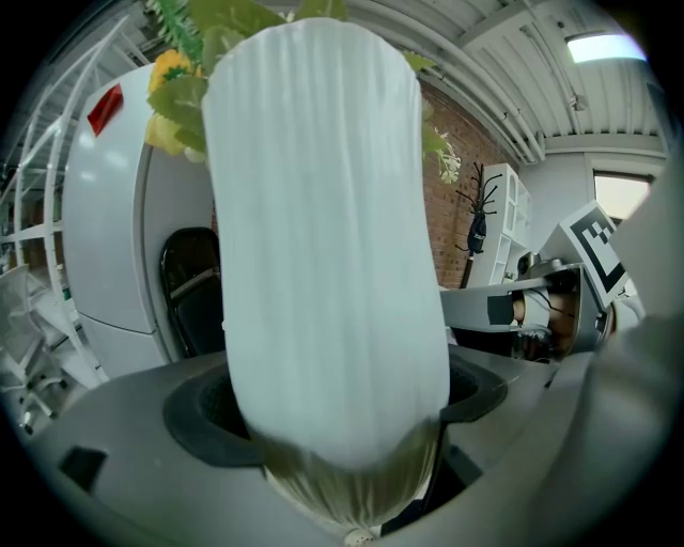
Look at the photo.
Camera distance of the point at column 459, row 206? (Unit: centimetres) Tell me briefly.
About 124.5 centimetres from the camera.

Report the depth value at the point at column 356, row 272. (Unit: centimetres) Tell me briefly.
4.5 centimetres, roughly.

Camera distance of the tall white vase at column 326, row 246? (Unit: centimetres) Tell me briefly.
4.5 centimetres.

